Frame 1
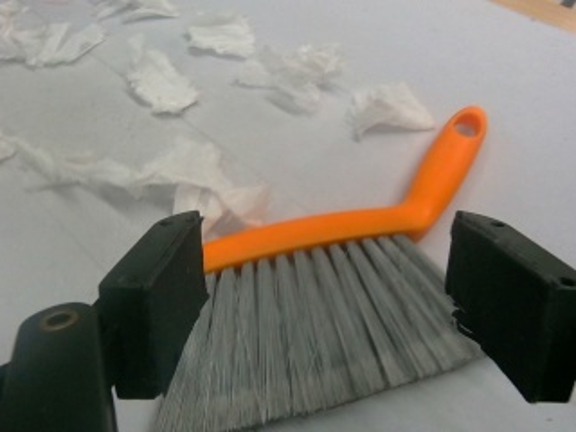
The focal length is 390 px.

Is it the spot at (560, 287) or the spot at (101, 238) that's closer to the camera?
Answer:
the spot at (560, 287)
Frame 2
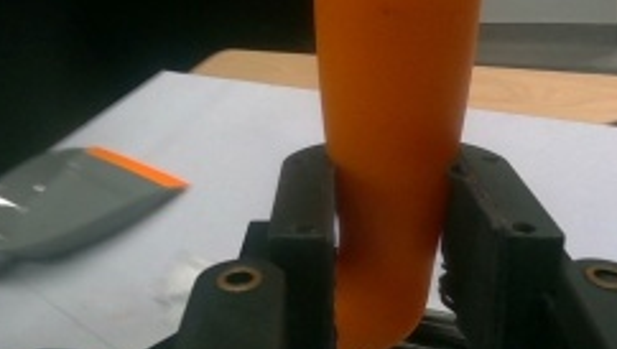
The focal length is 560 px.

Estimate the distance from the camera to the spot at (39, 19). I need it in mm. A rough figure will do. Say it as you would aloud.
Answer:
eight hundred sixty-eight millimetres
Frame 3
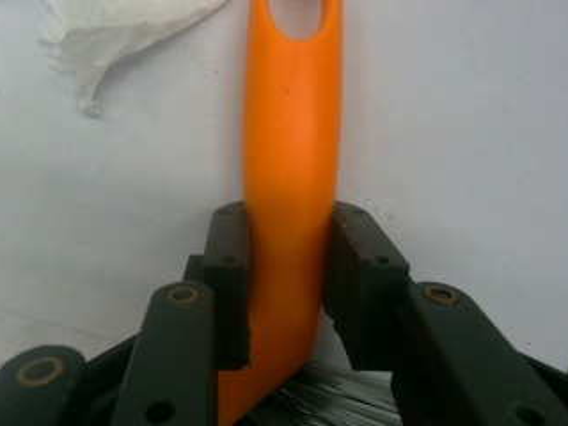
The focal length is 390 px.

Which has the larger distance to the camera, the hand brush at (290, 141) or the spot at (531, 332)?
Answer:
the spot at (531, 332)
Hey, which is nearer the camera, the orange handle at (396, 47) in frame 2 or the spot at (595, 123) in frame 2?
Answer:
the orange handle at (396, 47) in frame 2
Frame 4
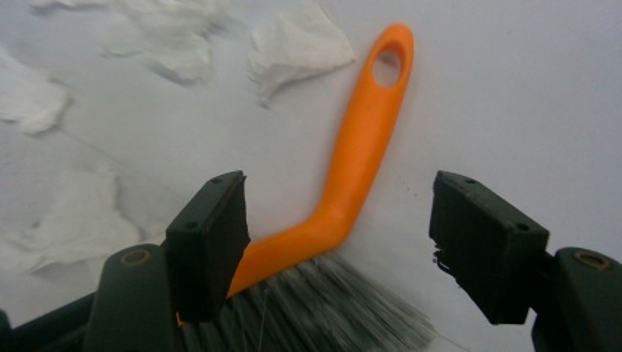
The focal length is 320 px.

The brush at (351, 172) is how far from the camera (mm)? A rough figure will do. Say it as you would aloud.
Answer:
one hundred forty-eight millimetres
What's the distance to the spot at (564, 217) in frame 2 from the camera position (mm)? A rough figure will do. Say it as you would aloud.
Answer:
three hundred twenty-three millimetres
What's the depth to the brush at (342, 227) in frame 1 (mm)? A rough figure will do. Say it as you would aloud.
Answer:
one hundred seventy-seven millimetres
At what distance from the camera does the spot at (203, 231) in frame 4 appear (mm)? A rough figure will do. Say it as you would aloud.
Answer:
sixty-eight millimetres
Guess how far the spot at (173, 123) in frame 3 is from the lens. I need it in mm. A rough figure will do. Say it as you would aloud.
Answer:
one hundred seven millimetres
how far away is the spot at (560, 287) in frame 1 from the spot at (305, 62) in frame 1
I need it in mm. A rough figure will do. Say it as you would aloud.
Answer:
two hundred twenty-three millimetres
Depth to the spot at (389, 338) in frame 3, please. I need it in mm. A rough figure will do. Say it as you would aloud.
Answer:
seventy-six millimetres
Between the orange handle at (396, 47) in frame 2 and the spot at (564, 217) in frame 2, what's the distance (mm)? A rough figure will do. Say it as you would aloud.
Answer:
two hundred eighty-three millimetres
